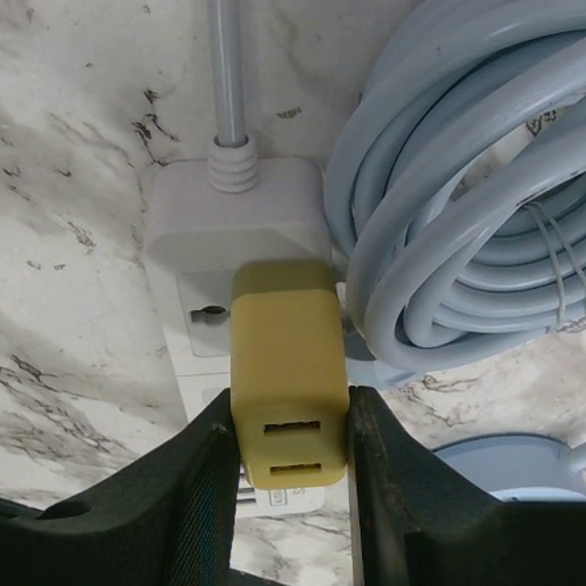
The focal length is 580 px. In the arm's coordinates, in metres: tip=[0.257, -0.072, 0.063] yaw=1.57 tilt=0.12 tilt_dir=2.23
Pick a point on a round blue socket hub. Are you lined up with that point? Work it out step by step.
Round blue socket hub: pixel (512, 464)
Going straight down, the gripper lands at: (285, 257)
Error right in the picture ≈ 0.100 m
Error up in the picture ≈ -0.118 m
Picture right, in the arm's axes = (cos(yaw), sin(yaw)) = (cos(1.57), sin(1.57)) = (0.001, 1.000)
Picture up, in the arm's axes = (-sin(yaw), cos(yaw)) = (-1.000, 0.001)
Move = error right × picture right + error up × picture up = 0.100 × (0.001, 1.000) + (-0.118) × (-1.000, 0.001) = (0.118, 0.100) m
Target = tip + move = (0.257, -0.072) + (0.118, 0.100) = (0.375, 0.028) m
Distance to move = √(0.118² + 0.100²) = 0.155 m
Lined up (within 0.02 m)? 0.155 ≥ 0.02, so no
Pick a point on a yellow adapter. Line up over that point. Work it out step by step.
Yellow adapter: pixel (289, 398)
Going straight down, the gripper lands at: (285, 257)
Error right in the picture ≈ -0.002 m
Error up in the picture ≈ 0.021 m (measured in the arm's xy plane; from this camera angle, the point appears below the landing spot)
Picture right, in the arm's axes = (cos(yaw), sin(yaw)) = (cos(1.57), sin(1.57)) = (0.001, 1.000)
Picture up, in the arm's axes = (-sin(yaw), cos(yaw)) = (-1.000, 0.001)
Move = error right × picture right + error up × picture up = -0.002 × (0.001, 1.000) + 0.021 × (-1.000, 0.001) = (-0.021, -0.002) m
Target = tip + move = (0.257, -0.072) + (-0.021, -0.002) = (0.236, -0.074) m
Distance to move = √((-0.021)² + (-0.002)²) = 0.021 m
Lined up before the move (within 0.02 m)? 0.021 ≥ 0.02, so no
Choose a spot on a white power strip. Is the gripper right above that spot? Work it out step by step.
White power strip: pixel (215, 231)
Going straight down, the gripper lands at: (285, 257)
Error right in the picture ≈ -0.017 m
Error up in the picture ≈ 0.035 m
Picture right, in the arm's axes = (cos(yaw), sin(yaw)) = (cos(1.57), sin(1.57)) = (0.001, 1.000)
Picture up, in the arm's axes = (-sin(yaw), cos(yaw)) = (-1.000, 0.001)
Move = error right × picture right + error up × picture up = -0.017 × (0.001, 1.000) + 0.035 × (-1.000, 0.001) = (-0.035, -0.017) m
Target = tip + move = (0.257, -0.072) + (-0.035, -0.017) = (0.222, -0.089) m
Distance to move = √((-0.035)² + (-0.017)²) = 0.039 m
Lined up (within 0.02 m)? 0.039 ≥ 0.02, so no
